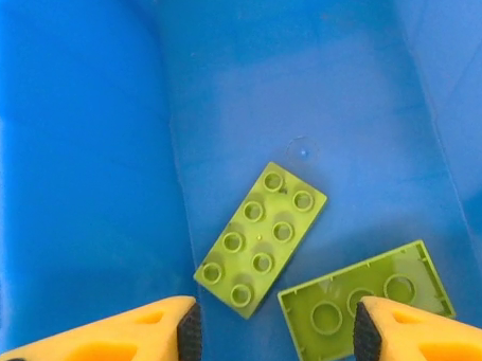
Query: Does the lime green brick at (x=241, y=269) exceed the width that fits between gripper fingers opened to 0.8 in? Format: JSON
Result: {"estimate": true}
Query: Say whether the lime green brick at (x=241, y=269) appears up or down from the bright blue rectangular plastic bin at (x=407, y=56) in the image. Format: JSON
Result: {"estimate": "down"}
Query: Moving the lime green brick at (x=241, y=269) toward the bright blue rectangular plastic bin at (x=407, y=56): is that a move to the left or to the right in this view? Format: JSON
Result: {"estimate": "right"}
